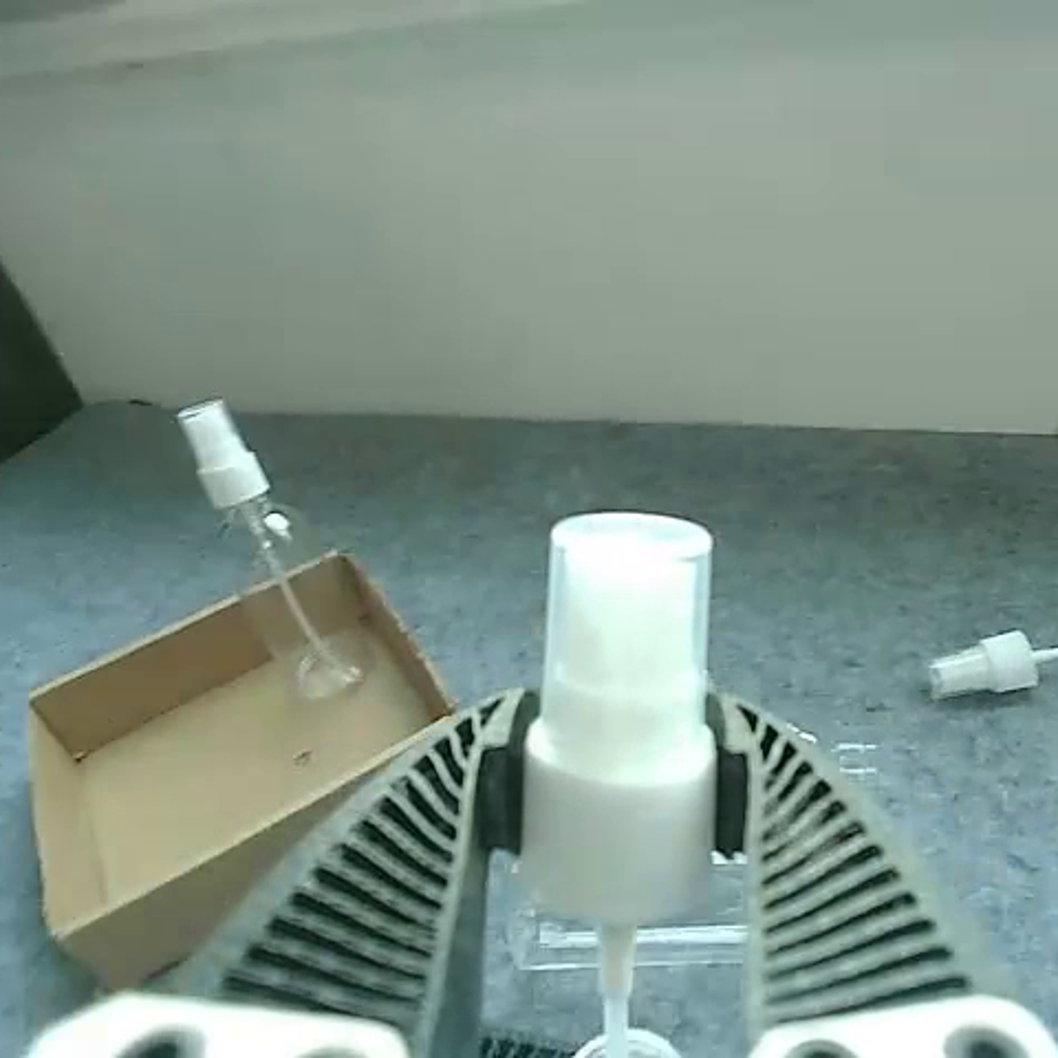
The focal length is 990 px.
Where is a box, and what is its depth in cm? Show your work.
Position in the image: (95, 884)
Edges: (42, 885), (371, 585)
Apparent span = √((371 - 42)² + (885 - 585)²) = 445 px
Actual span ≈ 17.9 cm
Depth = focal length · actual span / apparent span = 990 · 17.9 / 445 = 39.8 cm
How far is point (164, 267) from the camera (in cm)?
66.6
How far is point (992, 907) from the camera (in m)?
0.331
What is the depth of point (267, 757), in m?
0.440
